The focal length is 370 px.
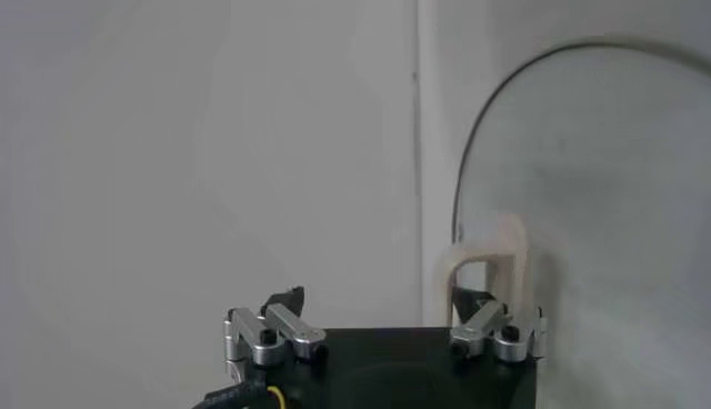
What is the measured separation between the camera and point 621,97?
15.4 cm

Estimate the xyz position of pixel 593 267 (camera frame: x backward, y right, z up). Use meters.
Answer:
(-0.177, 0.115, -0.029)

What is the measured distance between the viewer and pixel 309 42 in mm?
429

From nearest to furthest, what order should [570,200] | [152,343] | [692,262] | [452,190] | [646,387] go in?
[692,262] → [646,387] → [570,200] → [452,190] → [152,343]

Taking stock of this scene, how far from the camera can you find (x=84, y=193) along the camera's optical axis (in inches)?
17.00

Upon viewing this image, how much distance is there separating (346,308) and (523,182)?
13.28 inches

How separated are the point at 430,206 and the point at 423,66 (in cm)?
16.2

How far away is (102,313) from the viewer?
1.526 feet

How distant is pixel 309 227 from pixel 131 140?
233 millimetres

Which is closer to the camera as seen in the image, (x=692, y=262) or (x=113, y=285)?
(x=692, y=262)

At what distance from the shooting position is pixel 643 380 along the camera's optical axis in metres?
0.154

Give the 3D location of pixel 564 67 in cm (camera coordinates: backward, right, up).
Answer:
(-18.7, 10.6, 7.3)

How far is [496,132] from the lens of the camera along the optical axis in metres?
0.262

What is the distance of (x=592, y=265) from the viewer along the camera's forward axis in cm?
17.8

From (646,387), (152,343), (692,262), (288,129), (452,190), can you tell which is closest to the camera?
(692,262)

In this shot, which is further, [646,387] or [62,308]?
[62,308]

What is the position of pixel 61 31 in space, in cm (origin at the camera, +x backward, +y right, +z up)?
(-39.4, -32.4, 19.2)

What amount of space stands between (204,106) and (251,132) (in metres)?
0.061

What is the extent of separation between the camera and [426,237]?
0.468m

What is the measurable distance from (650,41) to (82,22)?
506 mm

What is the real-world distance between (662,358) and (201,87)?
460 mm

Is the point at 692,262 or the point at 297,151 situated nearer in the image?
the point at 692,262

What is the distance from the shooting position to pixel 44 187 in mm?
425
